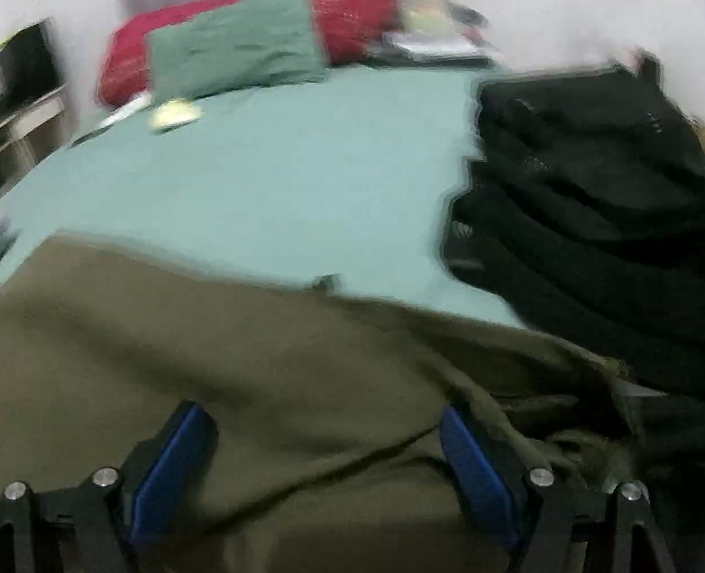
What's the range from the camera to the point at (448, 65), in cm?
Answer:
84.4
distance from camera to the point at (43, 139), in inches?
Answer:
50.9
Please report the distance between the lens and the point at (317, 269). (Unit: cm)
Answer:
25.8
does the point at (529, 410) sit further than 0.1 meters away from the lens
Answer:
yes
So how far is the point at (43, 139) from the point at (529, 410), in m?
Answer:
2.381
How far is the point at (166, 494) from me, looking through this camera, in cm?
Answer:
6.5
